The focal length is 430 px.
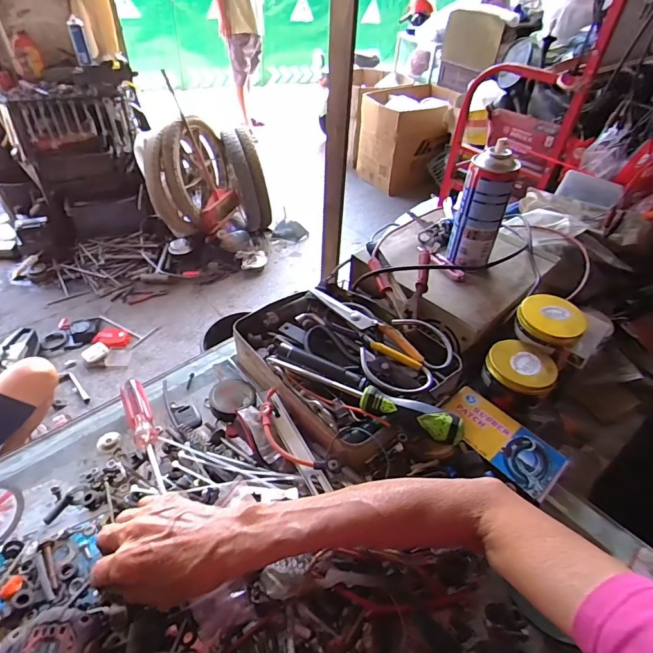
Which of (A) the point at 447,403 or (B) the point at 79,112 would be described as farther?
(B) the point at 79,112

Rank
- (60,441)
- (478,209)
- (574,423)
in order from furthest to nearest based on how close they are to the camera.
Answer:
1. (574,423)
2. (478,209)
3. (60,441)

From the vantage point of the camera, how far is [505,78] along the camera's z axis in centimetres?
130.5

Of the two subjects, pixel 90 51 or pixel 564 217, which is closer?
pixel 564 217

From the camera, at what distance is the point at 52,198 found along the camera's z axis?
7.736 feet

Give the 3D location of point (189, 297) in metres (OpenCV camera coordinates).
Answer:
(-0.741, -0.154, 2.309)

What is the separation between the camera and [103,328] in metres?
2.021

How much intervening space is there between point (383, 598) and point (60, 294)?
239.0 cm

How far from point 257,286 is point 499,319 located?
1.936 metres

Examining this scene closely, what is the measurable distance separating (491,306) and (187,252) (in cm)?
219.3

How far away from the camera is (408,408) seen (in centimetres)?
44.4

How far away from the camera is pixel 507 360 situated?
1.783 ft

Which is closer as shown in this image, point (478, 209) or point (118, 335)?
point (478, 209)

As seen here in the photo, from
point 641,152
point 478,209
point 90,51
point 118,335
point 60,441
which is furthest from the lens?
point 90,51

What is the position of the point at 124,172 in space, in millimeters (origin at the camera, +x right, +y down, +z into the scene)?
(-1166, -888, 2467)

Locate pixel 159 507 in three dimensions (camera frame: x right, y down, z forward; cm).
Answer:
(-13.9, 15.1, 35.6)

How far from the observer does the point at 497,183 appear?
581mm

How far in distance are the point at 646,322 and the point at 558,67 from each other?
0.663 m

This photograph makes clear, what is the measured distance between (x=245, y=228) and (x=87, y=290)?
3.247 ft

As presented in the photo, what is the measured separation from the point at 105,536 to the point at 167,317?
6.362 ft

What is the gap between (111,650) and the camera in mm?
351

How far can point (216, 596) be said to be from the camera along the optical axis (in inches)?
14.40

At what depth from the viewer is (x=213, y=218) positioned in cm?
254.3
